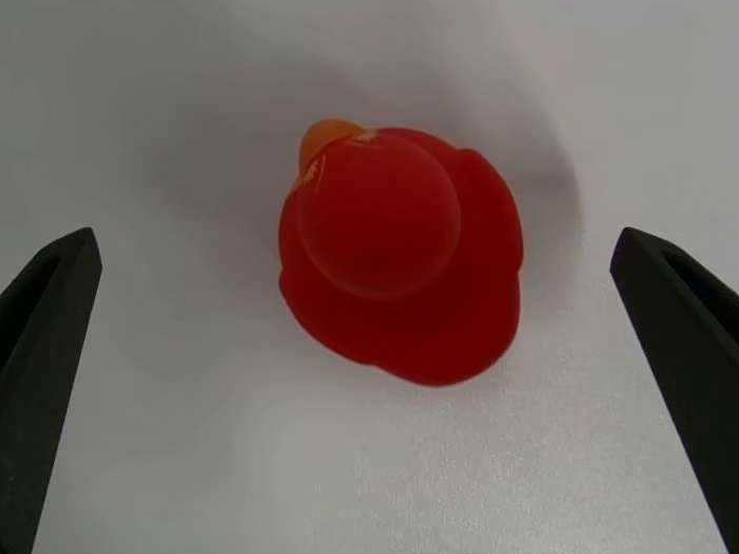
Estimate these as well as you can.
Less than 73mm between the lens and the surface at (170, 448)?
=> no
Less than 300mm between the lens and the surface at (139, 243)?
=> yes
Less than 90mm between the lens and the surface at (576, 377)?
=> no
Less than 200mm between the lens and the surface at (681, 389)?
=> yes
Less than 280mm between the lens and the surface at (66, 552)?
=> yes
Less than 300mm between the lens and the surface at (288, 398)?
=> yes
